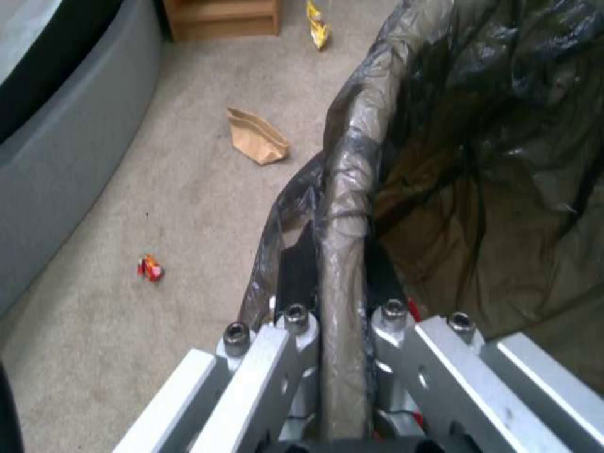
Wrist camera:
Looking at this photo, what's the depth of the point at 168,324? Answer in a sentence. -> The camera is separated from the point at 168,324 by 0.598m.
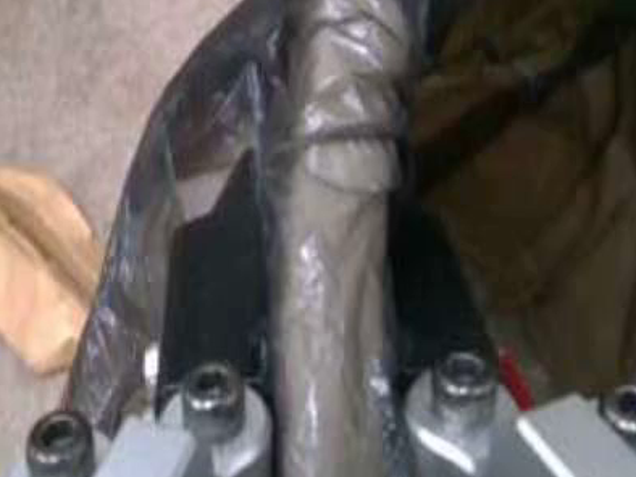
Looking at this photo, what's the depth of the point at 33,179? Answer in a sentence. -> The camera is separated from the point at 33,179 by 0.660m.
